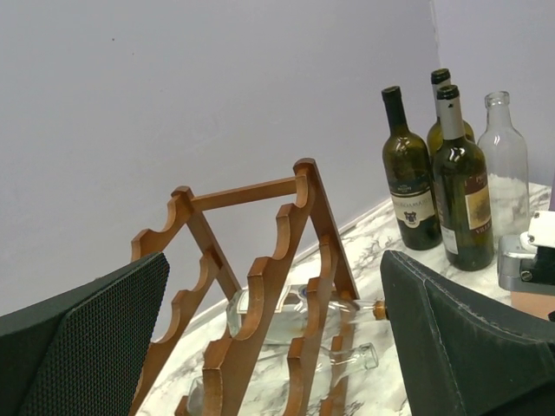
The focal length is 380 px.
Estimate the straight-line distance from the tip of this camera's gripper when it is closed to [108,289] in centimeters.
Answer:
6.4

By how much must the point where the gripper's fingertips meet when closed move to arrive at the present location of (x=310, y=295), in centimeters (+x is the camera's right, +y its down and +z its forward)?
(4.3, 8.5, 30.5)

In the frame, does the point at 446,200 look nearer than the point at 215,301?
Yes

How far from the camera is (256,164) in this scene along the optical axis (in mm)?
709

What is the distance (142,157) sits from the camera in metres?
0.616

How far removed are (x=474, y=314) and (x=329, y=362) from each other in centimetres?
41.5

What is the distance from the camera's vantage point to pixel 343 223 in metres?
0.846

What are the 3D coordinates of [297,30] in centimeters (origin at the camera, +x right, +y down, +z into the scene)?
(3.5, -31.6, 67.0)

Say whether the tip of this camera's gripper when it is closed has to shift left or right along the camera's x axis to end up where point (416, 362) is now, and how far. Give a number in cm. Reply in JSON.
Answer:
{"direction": "right", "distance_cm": 4.4}

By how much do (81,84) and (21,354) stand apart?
1.877ft

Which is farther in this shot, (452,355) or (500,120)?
(500,120)

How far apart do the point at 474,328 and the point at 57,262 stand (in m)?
0.663

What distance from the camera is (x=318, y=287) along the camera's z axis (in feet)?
1.512

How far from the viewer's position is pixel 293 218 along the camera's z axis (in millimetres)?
415

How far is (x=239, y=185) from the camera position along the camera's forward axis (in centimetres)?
70.7

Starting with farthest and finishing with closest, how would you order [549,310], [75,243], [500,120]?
[75,243] → [500,120] → [549,310]

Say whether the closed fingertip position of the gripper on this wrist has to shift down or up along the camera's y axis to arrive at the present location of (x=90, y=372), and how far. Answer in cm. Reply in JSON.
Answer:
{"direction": "down", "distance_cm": 1.9}

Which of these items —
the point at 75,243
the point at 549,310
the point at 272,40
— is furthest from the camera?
the point at 272,40

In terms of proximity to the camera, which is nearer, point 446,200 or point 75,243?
point 446,200

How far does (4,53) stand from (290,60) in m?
0.426

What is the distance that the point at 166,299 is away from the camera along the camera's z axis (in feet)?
2.320

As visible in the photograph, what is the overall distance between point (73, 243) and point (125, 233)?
79 mm

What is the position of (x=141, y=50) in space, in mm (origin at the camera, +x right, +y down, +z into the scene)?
(-203, -236, 569)

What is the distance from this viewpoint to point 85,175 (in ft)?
1.928

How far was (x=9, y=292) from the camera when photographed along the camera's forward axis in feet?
1.935

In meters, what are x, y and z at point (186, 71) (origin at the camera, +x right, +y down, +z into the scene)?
(-0.144, -0.218, 0.606)

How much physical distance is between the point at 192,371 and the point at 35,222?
0.337 metres
